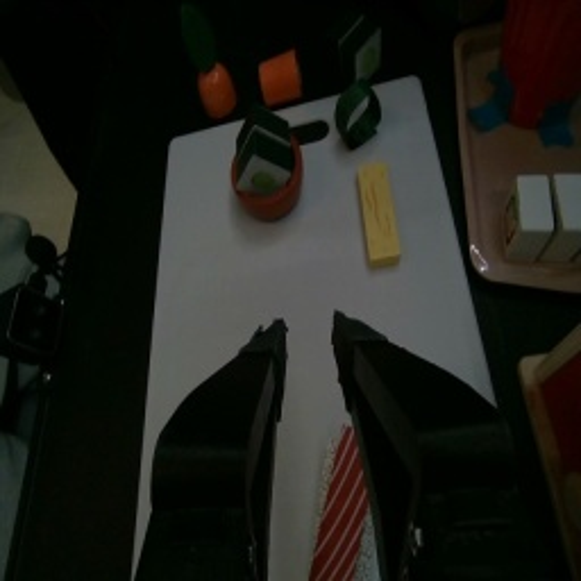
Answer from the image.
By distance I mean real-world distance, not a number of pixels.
Between the spot at <436, 441> and the spot at <146, 514>, how far is it? Answer in a sentence. -> distance from the spot at <146, 514> to the spot at <436, 441> is roughly 29.0 centimeters
Judging from the image, how far is the spot at <468, 441> from the spot at <441, 545>? Answer in a sentence. -> The actual distance between the spot at <468, 441> and the spot at <441, 545> is close to 1.6 centimeters.
Distance of the spot at <234, 445> from the lens? Answer in a sentence. -> Looking through the camera, the spot at <234, 445> is about 7.2 centimeters away.
Find the depth of the spot at <146, 514>. Answer in a sentence. -> The camera is separated from the spot at <146, 514> by 29.2 centimeters.
distance from camera to the spot at <441, 545>? Answer in a sentence. -> Looking through the camera, the spot at <441, 545> is about 6.5 centimeters away.
How far away from the viewer does the spot at <468, 441> sit? Answer in a sentence. -> The range from the camera to the spot at <468, 441> is 7.1 centimeters.
Find the depth of the spot at <212, 475>. Answer in a sentence. -> The distance between the lens and the spot at <212, 475> is 7.0 centimeters.
